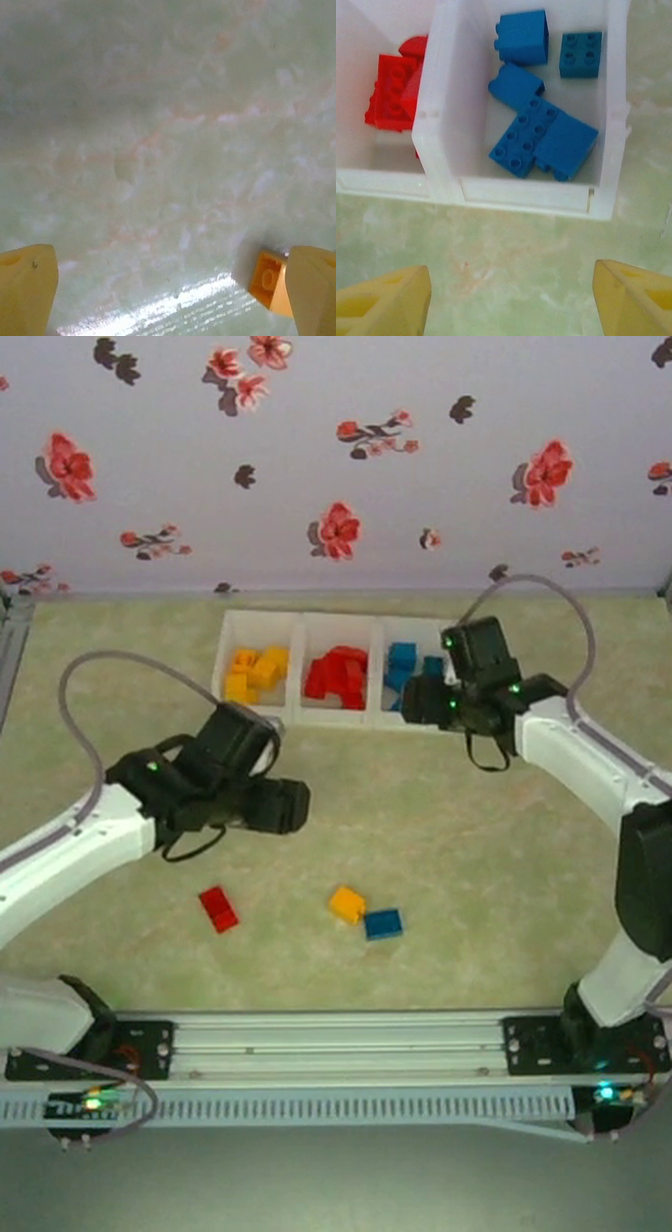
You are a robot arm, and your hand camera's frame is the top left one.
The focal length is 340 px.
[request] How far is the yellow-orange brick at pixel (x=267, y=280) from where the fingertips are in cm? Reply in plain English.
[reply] That's about 16.6 centimeters.
